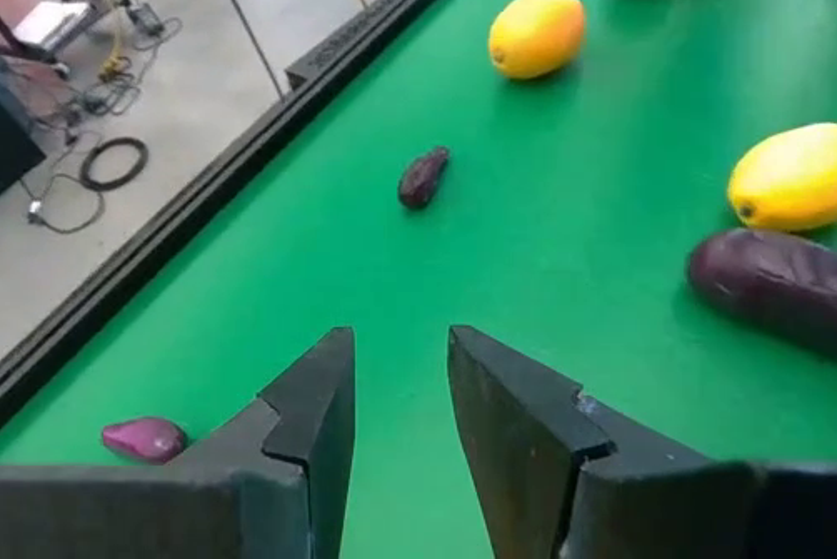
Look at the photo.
Query: The gripper needs to line up with the yellow lemon at (804, 176); what side-to-side move does that take?
Result: right: 8.3 inches
Query: How far off is the yellow lemon at (804, 176) from whoever took this picture?
Result: 10.2 inches
Query: What vertical correction in the tool frame aligns the tool tip with the yellow lemon at (804, 176)?
Result: up: 0.3 inches
